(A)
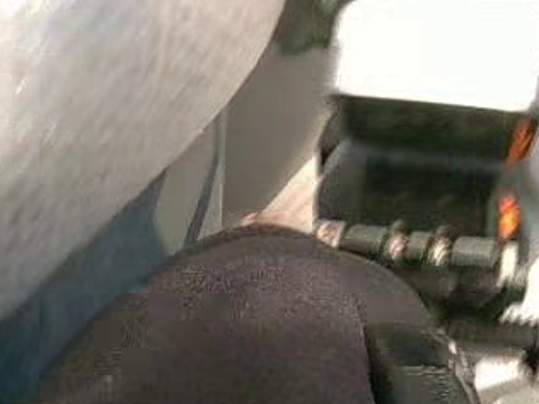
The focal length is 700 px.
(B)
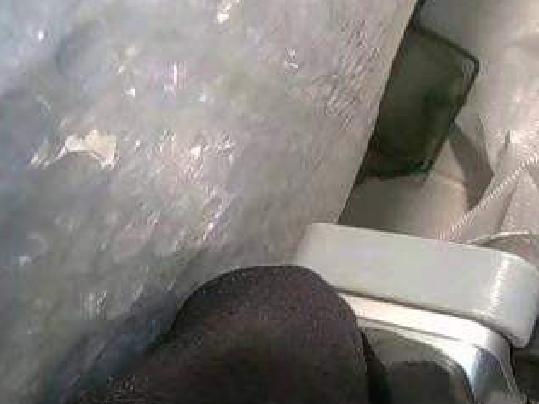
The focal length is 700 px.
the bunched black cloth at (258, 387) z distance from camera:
6.6 cm
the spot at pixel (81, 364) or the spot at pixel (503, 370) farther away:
the spot at pixel (503, 370)
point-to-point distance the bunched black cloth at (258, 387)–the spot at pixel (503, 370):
5.6 cm
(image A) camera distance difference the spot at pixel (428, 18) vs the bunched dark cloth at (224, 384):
4.3 cm
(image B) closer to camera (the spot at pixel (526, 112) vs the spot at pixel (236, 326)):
the spot at pixel (236, 326)
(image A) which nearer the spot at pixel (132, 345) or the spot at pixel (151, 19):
the spot at pixel (132, 345)
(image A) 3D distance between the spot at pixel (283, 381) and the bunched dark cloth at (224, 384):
0.6 cm
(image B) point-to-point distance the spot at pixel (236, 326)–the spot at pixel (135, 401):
1.3 cm
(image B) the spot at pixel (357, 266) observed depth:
10.9 cm
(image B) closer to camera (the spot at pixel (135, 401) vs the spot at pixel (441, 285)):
the spot at pixel (135, 401)
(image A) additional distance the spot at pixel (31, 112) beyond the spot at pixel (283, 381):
8.3 cm
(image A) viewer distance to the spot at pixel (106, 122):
18.4 cm
